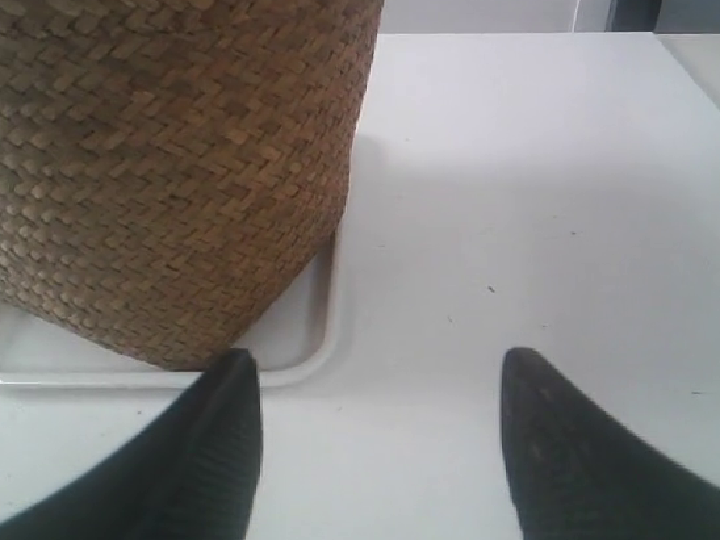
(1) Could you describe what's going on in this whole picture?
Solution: A large brown woven object sits at the upper left, over a shallow white tray with a raised rim and a rounded corner. The rest of the pale surface is mostly empty. Two dark, blurry gripper fingers reach in from the bottom edge.
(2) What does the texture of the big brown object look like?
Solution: It has a woven texture, with flat brown strips crossing over and under each other in a tight diagonal pattern.
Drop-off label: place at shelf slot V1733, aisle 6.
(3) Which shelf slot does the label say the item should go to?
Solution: Slot V1733
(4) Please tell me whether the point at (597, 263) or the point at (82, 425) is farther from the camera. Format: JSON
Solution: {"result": "point at (597, 263)"}
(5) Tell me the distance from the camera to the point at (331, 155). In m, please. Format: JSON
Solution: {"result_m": 0.315}
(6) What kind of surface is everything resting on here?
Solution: Everything rests on a plain white surface with a few small dark specks or marks on it.
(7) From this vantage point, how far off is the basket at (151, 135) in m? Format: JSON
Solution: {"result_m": 0.229}
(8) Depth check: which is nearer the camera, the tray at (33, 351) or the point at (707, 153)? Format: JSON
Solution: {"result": "tray at (33, 351)"}
